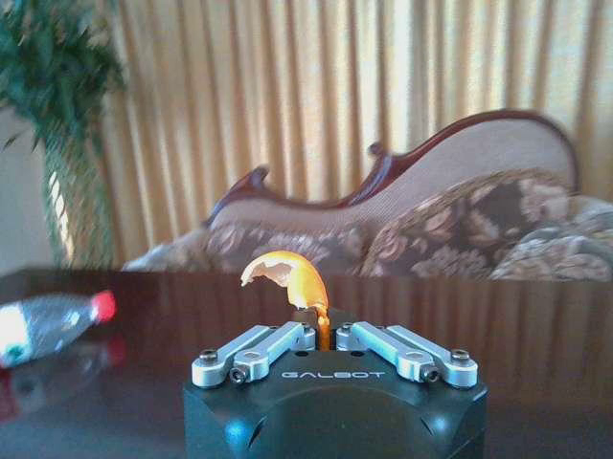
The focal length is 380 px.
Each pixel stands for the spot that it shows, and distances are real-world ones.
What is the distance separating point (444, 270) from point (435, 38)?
4.344 feet

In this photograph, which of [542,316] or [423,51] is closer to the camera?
[542,316]

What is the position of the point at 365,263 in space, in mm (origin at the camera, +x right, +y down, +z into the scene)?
(260, 133, 1557)

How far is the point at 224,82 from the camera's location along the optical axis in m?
2.29

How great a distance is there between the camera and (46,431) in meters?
0.31

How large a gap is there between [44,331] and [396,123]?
77.96 inches

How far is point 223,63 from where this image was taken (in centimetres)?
226.2

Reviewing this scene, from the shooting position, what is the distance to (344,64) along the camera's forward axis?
6.868 ft

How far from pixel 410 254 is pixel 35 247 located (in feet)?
8.50

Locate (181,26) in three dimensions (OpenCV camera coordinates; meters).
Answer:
(-0.736, -1.249, 2.262)

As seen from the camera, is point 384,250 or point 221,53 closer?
point 384,250

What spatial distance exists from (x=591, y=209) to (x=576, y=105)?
0.94 metres

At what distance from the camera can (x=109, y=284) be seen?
62.9cm

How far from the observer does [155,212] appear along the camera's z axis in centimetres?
261.6

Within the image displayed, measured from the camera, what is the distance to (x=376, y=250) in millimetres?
1487

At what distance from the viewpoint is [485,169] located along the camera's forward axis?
59.26 inches

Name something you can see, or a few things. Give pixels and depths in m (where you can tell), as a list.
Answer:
- curled orange scrap (284,278)
- bottle (47,323): 0.409 m

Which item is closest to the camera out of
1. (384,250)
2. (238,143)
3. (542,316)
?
(542,316)
